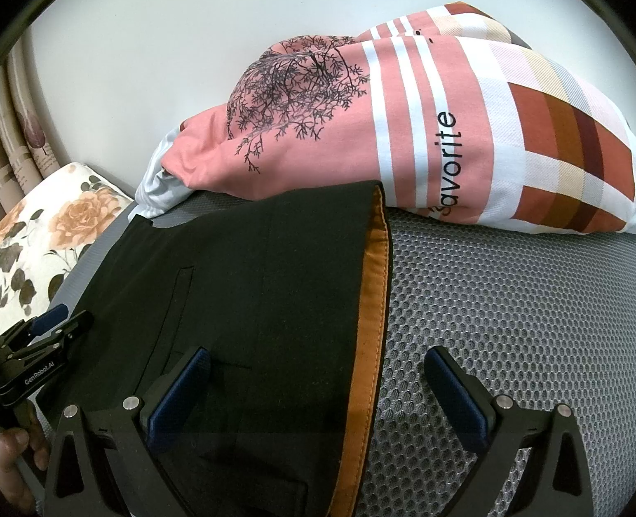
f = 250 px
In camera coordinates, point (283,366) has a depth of 92 mm.
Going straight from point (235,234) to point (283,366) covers 80 mm.
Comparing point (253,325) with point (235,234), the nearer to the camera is point (253,325).
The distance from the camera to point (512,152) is 110 mm.
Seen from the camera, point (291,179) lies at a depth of 180 mm.
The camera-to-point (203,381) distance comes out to 93 mm.
